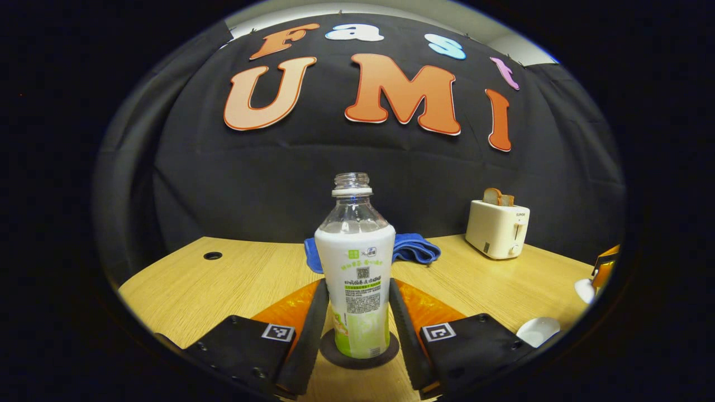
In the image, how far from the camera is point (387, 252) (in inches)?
4.05

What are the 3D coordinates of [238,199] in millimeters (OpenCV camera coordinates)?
(-324, -11, 406)

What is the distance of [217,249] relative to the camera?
1.156ft

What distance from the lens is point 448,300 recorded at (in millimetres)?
219

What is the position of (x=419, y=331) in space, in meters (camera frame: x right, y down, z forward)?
(0.031, 0.073, 0.062)

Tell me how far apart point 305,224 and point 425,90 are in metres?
0.544

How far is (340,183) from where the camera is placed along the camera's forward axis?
11.2 cm

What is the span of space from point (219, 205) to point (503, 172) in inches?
37.44

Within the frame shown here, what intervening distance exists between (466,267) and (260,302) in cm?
41.7

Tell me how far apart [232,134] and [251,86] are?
19.3 centimetres

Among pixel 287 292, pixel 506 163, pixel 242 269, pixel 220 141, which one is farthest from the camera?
pixel 506 163

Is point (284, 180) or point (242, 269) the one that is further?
point (284, 180)

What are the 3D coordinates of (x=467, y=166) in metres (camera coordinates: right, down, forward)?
(0.334, -0.126, 0.451)

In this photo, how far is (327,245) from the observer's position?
0.324 ft

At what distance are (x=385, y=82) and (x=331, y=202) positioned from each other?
396 mm

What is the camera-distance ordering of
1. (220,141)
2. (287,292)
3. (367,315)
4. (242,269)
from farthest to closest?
1. (220,141)
2. (242,269)
3. (287,292)
4. (367,315)

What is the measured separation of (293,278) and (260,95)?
539mm

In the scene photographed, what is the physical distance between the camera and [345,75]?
361 millimetres

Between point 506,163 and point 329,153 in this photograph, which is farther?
point 506,163

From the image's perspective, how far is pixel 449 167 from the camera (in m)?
0.444

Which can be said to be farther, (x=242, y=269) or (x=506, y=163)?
(x=506, y=163)

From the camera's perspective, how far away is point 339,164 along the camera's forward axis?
410 millimetres

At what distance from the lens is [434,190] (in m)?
0.458
